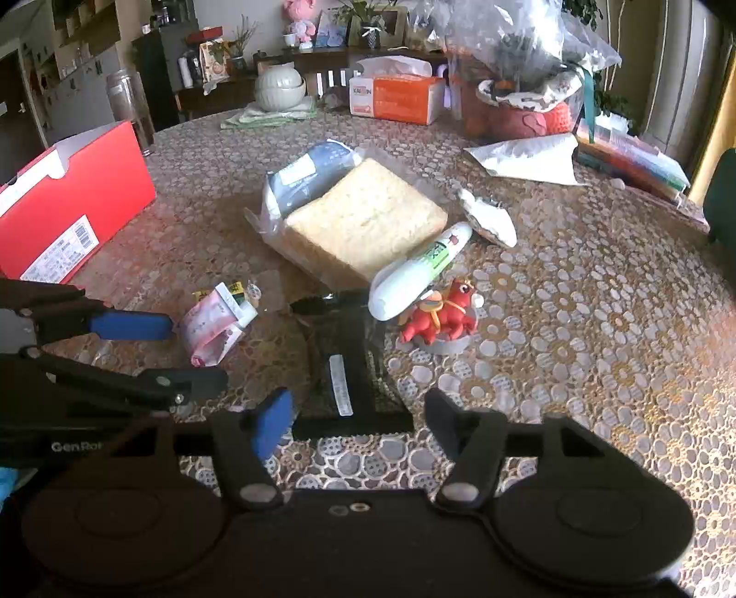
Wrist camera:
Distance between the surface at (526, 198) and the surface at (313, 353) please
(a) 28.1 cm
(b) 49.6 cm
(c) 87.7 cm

(a) 28.1 cm

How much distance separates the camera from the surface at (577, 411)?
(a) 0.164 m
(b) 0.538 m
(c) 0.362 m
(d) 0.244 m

(a) 0.164 m

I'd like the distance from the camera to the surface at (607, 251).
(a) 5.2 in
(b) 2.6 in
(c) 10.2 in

(c) 10.2 in

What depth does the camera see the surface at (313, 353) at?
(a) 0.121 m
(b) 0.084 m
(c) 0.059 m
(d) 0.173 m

(d) 0.173 m

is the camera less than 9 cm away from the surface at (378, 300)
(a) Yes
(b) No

(b) No

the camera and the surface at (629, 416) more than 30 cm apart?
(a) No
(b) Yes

(a) No

